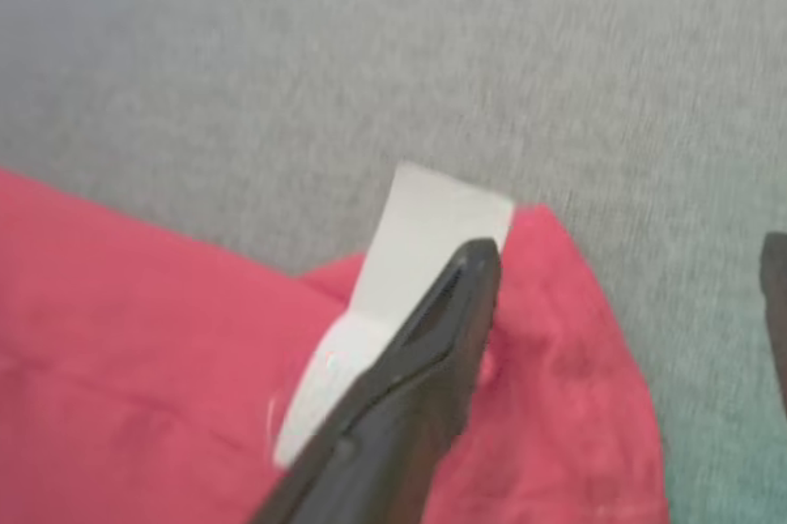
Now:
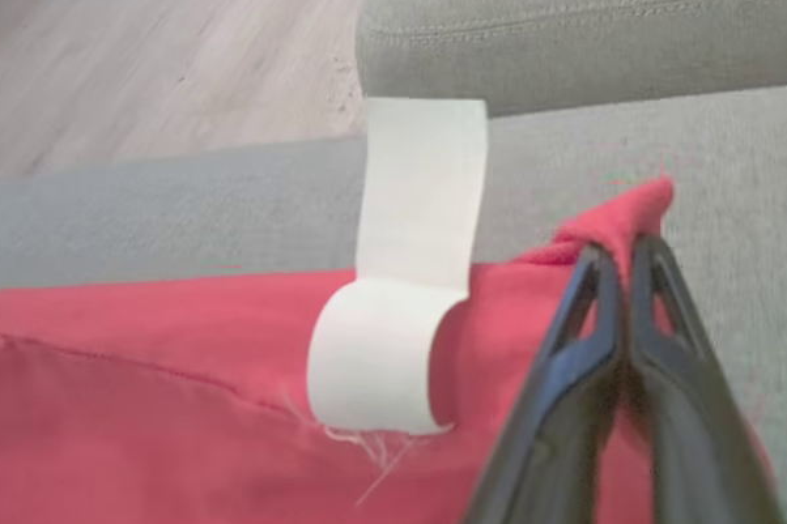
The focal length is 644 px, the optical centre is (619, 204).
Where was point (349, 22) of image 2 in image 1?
out of view
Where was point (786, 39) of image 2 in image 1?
out of view
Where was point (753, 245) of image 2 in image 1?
out of view
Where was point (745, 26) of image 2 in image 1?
out of view
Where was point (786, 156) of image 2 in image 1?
out of view
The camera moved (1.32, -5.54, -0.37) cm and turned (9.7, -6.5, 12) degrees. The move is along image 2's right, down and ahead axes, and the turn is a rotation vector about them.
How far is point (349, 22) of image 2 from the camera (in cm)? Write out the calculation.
Match in image 1: out of view, so can't triangulate
Estimated depth ≈ 108.0 cm
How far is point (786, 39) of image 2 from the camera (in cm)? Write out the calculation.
Match in image 1: out of view, so can't triangulate
Estimated depth ≈ 35.9 cm
